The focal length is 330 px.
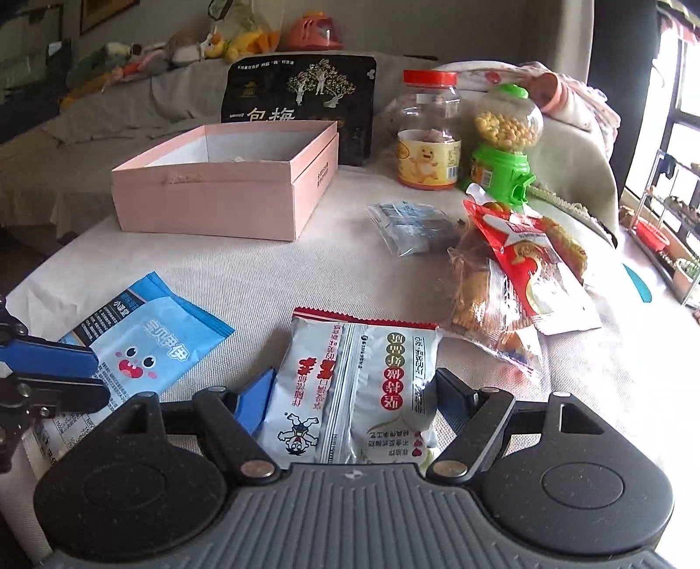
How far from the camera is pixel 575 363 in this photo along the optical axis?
0.560ft

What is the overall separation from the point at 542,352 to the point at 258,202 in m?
0.231

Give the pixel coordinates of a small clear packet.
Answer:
(411, 226)

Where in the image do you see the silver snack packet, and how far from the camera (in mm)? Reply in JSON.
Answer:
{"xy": [355, 386], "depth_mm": 123}

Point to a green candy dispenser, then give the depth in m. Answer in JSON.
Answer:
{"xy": [505, 144], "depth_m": 0.318}

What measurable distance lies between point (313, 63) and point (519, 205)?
338mm

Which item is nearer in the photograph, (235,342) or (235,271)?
(235,342)

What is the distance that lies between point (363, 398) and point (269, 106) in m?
0.447

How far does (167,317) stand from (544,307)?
0.232 metres

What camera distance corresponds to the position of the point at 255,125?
0.378 m

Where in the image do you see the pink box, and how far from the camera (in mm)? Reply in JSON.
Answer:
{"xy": [218, 196], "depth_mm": 242}

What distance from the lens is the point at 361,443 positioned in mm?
107

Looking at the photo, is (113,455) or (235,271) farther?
(235,271)

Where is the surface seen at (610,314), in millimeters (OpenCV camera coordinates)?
(213, 15, 209)

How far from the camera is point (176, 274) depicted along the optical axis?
0.224 metres

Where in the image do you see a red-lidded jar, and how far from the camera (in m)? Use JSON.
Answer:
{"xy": [429, 130], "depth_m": 0.343}

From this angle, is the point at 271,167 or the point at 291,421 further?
the point at 271,167

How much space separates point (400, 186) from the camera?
1.234ft

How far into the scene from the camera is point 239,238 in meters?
0.266

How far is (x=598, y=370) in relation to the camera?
166mm

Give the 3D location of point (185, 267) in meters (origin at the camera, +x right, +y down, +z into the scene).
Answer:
(-0.132, -0.022, 0.230)

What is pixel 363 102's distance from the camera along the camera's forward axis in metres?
0.391

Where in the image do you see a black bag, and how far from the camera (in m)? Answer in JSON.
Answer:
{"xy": [302, 96], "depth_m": 0.397}
